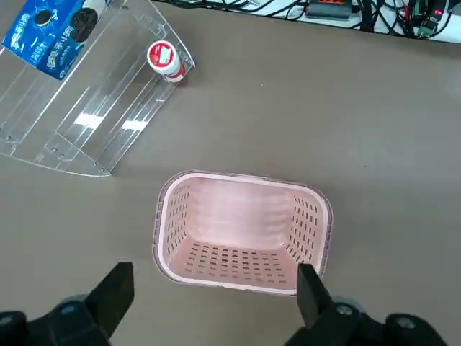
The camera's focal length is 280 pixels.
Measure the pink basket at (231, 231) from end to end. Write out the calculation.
Actual size ~ 29.4 cm
Endpoints: (156, 222), (327, 242)
Size in pixels = sqrt((327 - 156)**2 + (242 - 222)**2) = 172 px
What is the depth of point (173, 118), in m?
0.634
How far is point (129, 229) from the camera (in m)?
0.654
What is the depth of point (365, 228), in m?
0.657
